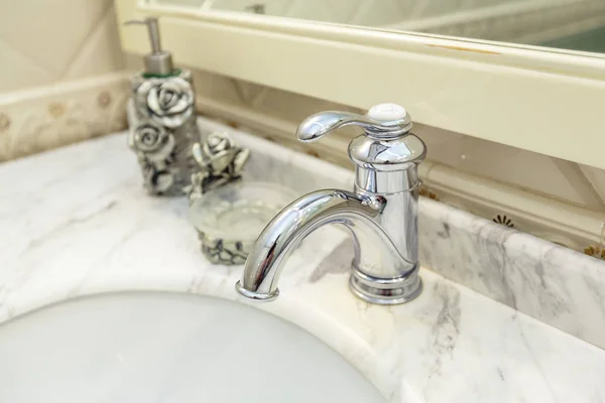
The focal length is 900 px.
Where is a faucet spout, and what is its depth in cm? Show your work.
Location: (369, 242)
Opposite edges: (256, 242), (413, 254)
Span in the image = √((413 - 256)² + (254 - 242)²) = 157 px
True span ≈ 12.1 cm
Depth = focal length × true span / span in the image = 900 × 12.1 / 157 = 69.4 cm
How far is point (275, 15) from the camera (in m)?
0.835
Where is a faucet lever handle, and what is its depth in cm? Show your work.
Location: (369, 122)
Opposite edges: (296, 129), (410, 119)
Span in the image = √((410 - 296)² + (129 - 119)²) = 114 px
True span ≈ 8.5 cm
Depth = focal length × true span / span in the image = 900 × 8.5 / 114 = 67.1 cm
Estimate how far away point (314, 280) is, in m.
0.771
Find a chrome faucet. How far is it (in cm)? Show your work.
Location: (355, 211)
Opposite edges: (272, 299), (409, 118)
Span in the image = √((409 - 272)² + (299 - 118)²) = 227 px
True span ≈ 17.4 cm
Depth = focal length × true span / span in the image = 900 × 17.4 / 227 = 69.0 cm
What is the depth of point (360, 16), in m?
0.780
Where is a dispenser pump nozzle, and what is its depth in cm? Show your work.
Location: (157, 53)
Opposite edges: (145, 18), (163, 75)
Span in the image = √((163 - 145)² + (75 - 18)²) = 60 px
True span ≈ 5.8 cm
Depth = focal length × true span / span in the image = 900 × 5.8 / 60 = 87.0 cm
